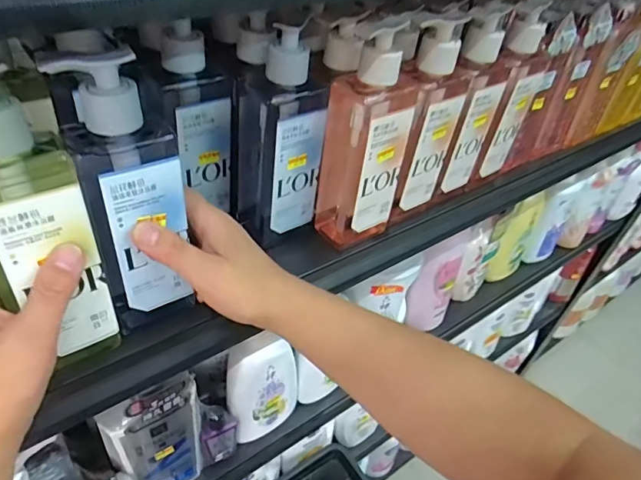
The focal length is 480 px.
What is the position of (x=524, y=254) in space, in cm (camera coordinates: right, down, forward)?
(42.3, 2.9, 99.8)

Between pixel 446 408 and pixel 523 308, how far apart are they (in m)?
0.985

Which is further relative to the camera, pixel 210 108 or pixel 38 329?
pixel 210 108

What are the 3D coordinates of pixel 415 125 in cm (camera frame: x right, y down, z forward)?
(8.9, -10.8, 44.6)

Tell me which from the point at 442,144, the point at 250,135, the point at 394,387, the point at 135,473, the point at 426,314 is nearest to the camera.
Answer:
the point at 394,387

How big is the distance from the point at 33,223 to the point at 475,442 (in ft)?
1.102

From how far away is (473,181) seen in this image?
599mm

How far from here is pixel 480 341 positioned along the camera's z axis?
3.824 ft

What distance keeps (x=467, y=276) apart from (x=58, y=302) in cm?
71.5

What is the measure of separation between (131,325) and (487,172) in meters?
0.451

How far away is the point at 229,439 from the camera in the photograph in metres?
0.633

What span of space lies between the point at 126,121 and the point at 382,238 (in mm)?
315

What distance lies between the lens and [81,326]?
0.346 m

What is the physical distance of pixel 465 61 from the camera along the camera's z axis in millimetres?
474

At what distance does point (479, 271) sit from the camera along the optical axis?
0.879 m

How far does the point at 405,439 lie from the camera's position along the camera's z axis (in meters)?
0.386

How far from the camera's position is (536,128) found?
2.118 feet

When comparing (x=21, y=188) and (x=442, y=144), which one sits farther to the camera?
(x=442, y=144)

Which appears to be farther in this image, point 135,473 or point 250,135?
point 135,473

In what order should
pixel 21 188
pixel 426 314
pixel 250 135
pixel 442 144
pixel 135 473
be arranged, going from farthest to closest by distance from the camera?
pixel 426 314 → pixel 135 473 → pixel 442 144 → pixel 250 135 → pixel 21 188

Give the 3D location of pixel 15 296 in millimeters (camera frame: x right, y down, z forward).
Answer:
(-196, 36, 304)

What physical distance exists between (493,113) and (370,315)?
283 millimetres

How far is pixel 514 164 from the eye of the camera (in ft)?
2.177
